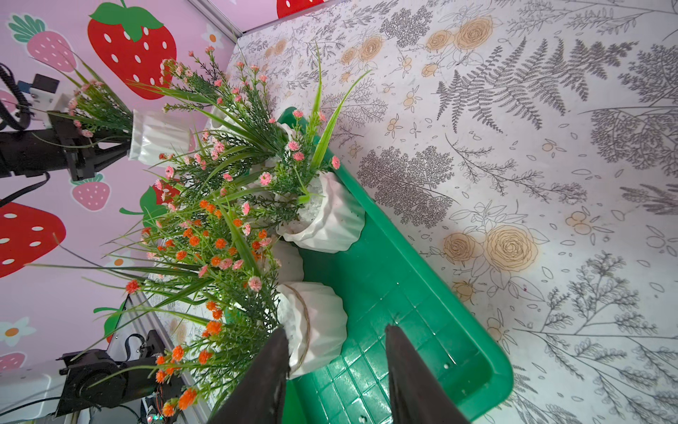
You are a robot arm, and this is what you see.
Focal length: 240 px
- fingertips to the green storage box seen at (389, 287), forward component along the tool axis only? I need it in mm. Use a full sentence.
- Along where the gripper points, the separation between its tips and the green storage box seen at (389, 287) is 140 mm.
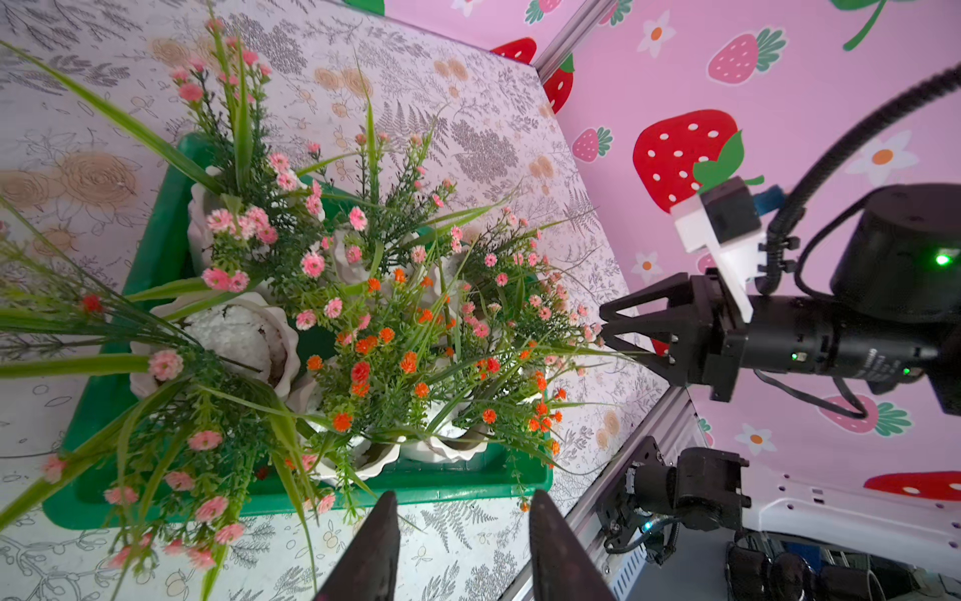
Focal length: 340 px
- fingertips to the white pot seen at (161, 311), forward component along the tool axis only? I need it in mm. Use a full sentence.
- Along where the gripper points, the separation between its tips and the white pot seen at (161, 311) is 111 mm.
